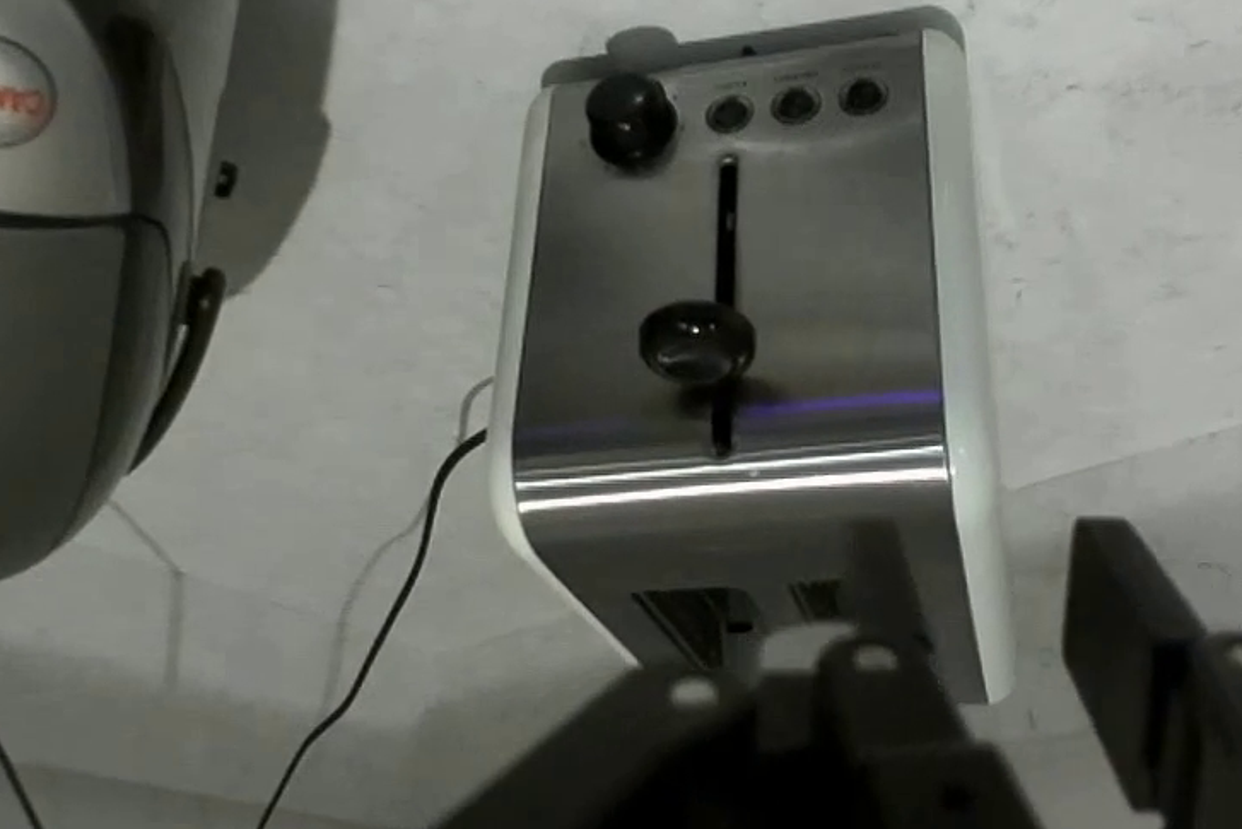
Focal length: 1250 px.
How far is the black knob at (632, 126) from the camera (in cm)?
38.6
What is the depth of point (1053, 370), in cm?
64.2
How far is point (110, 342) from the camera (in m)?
0.306
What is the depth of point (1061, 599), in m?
0.747
